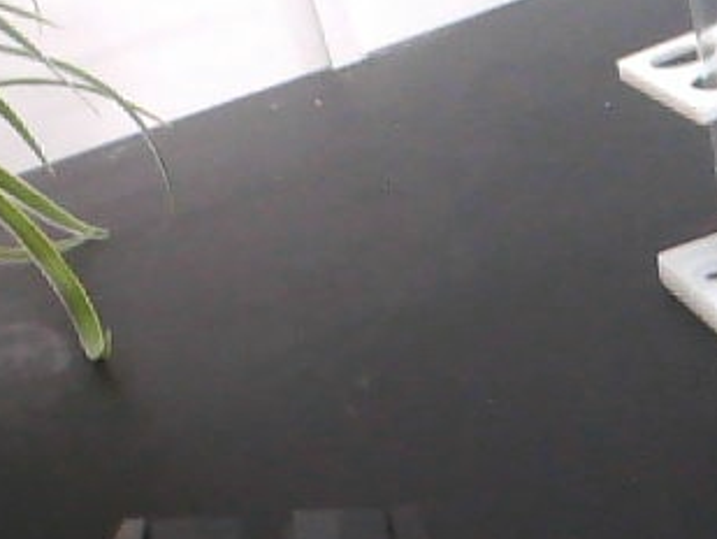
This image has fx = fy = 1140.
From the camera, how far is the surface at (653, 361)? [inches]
About 16.9 in
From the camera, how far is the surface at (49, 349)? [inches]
About 23.0 in
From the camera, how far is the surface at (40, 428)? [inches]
About 20.1 in
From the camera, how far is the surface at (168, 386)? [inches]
About 20.2 in
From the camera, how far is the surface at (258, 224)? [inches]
About 26.0 in
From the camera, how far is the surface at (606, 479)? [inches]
About 14.8 in
